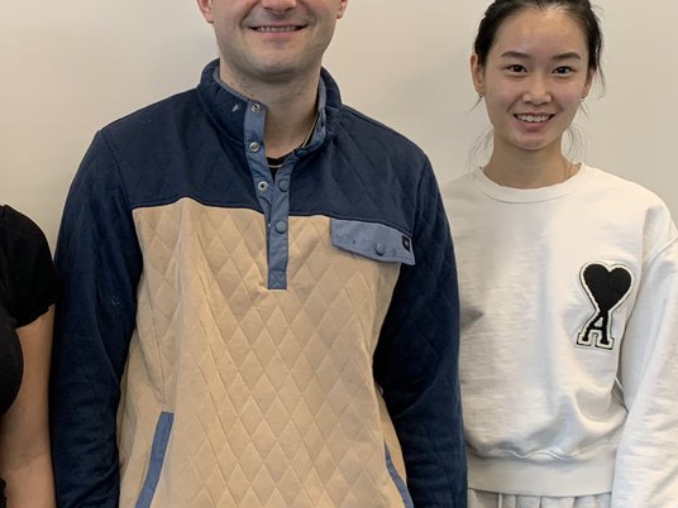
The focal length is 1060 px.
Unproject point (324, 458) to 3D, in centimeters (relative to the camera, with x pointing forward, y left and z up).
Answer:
(138, 2, -27)

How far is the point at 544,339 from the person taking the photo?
1670mm

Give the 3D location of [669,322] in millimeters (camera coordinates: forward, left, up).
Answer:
(1687, -491, -108)

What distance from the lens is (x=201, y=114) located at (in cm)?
144

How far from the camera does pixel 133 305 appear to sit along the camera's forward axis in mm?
1374

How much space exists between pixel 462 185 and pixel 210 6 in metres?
0.56

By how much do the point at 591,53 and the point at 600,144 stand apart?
51 centimetres

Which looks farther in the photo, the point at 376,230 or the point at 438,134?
the point at 438,134

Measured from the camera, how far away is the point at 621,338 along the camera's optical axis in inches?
67.1

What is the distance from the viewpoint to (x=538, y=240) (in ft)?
5.57

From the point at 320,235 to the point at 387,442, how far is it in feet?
1.02

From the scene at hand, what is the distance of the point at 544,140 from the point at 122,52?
2.19 feet

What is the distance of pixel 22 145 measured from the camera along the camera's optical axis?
5.27ft

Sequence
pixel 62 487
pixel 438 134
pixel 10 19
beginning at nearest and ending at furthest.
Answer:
1. pixel 62 487
2. pixel 10 19
3. pixel 438 134

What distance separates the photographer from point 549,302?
1.66 meters

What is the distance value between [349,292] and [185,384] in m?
0.25

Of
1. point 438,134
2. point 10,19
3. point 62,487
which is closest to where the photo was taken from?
point 62,487

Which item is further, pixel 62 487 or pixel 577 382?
pixel 577 382

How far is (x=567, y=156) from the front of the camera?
2.21 metres

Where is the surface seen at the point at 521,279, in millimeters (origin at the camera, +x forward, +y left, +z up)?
(1690, -275, -43)

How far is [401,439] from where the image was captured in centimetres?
154

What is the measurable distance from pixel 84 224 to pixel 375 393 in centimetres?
45

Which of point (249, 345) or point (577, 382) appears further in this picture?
point (577, 382)
